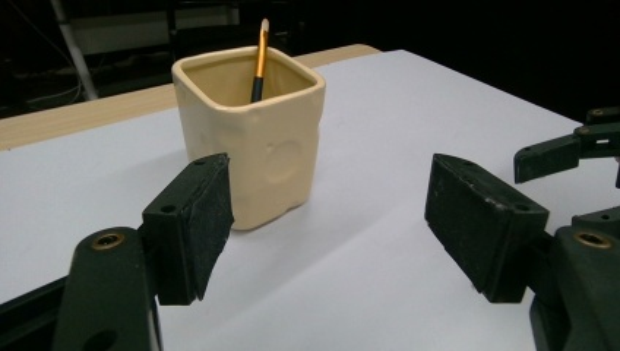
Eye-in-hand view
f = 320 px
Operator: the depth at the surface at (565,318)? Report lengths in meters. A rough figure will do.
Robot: 0.06 m, roughly.
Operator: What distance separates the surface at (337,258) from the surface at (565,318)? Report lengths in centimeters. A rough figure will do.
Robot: ~18 cm
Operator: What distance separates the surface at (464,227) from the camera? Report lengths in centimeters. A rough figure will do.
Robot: Its depth is about 9 cm.
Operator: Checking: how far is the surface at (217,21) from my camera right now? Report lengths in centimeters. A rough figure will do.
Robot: Maybe 158 cm.
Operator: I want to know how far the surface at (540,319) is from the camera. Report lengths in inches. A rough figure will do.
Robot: It's about 3 in away.
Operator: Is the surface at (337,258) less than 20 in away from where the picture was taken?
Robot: Yes
